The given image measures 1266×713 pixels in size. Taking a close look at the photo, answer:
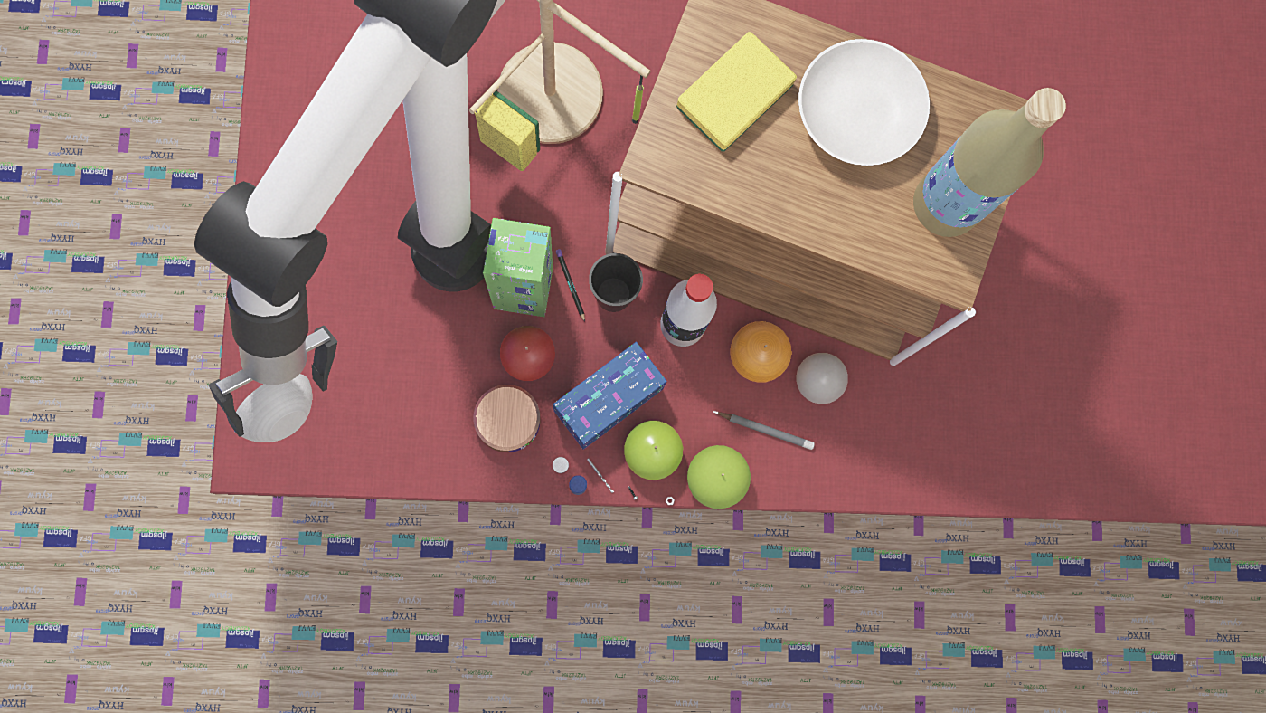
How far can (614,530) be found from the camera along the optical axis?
7.884 ft

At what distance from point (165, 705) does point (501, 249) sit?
1308mm

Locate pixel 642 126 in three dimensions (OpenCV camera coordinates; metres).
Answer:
(0.010, -0.250, 1.398)

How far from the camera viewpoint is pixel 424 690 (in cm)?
234.0

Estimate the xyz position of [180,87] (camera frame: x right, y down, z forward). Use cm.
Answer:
(-88.1, -52.4, 250.4)

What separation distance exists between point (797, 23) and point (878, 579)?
1.290 metres

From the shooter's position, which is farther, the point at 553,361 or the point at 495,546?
the point at 495,546

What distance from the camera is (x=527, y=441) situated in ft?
5.382

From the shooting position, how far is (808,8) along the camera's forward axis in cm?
178.9

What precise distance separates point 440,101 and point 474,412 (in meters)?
0.552

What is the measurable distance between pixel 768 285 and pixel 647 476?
307 mm

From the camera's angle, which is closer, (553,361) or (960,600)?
(553,361)

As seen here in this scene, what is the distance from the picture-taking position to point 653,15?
177.7 cm

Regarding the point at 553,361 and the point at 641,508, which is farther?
the point at 641,508

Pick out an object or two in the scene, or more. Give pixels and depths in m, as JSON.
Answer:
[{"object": "box", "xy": [609, 395], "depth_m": 1.611}, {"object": "cylinder", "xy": [578, 485], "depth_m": 1.628}]

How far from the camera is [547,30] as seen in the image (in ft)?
5.000

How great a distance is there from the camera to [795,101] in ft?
4.629

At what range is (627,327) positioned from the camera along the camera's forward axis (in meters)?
1.704
